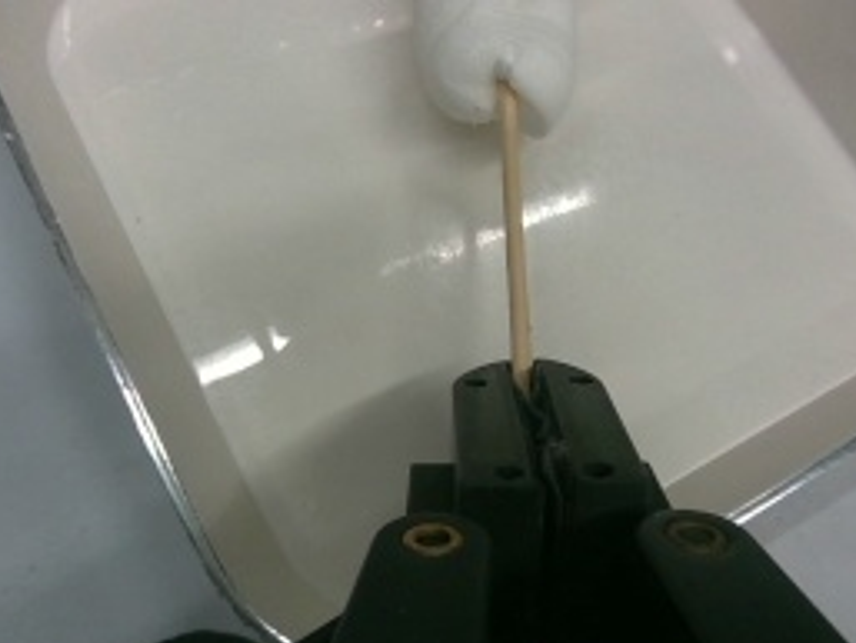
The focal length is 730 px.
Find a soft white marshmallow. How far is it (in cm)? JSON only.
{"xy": [484, 41], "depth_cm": 10.9}
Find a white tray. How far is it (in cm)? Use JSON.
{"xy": [777, 231], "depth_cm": 14.2}
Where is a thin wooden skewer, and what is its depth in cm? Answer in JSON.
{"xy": [517, 294], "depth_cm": 10.3}
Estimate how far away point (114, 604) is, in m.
0.109
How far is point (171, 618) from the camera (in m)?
0.110
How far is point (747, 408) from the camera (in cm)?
13.1
